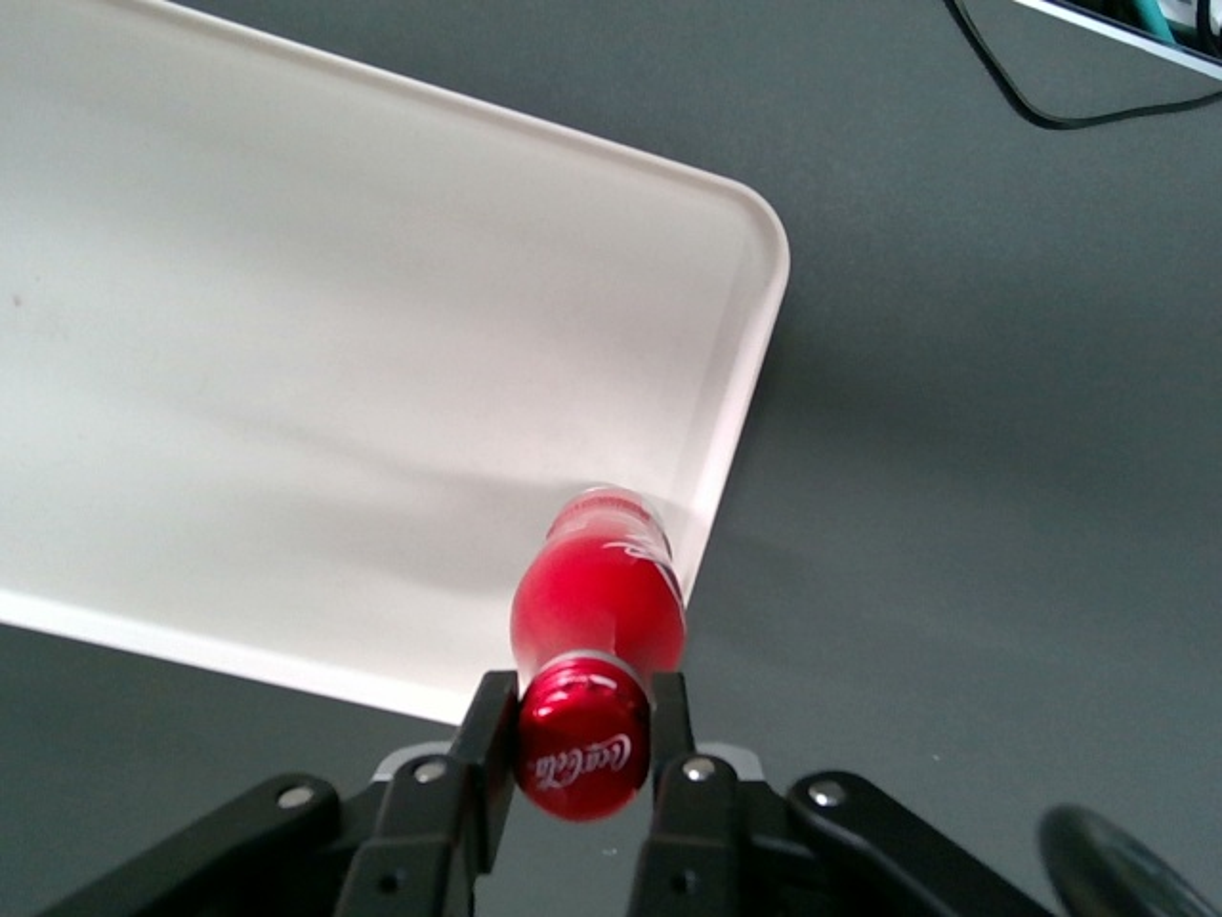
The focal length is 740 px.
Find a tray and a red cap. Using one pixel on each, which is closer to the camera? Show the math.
Tray: pixel (337, 314), depth ≈ 30.5 cm
Red cap: pixel (583, 717), depth ≈ 13.3 cm
Comparison: 13.3 < 30.5
Closer: red cap
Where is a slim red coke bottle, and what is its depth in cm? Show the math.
Location: (596, 625)
Edges: (514, 654), (680, 654)
Size in the image = 680 - 514 = 166 px
True size ≈ 4.1 cm
Depth = focal length × true size / size in the image = 740 × 4.1 / 166 = 18.3 cm
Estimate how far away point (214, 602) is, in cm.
32.2
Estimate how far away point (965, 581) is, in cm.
34.8
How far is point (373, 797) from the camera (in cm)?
10.6
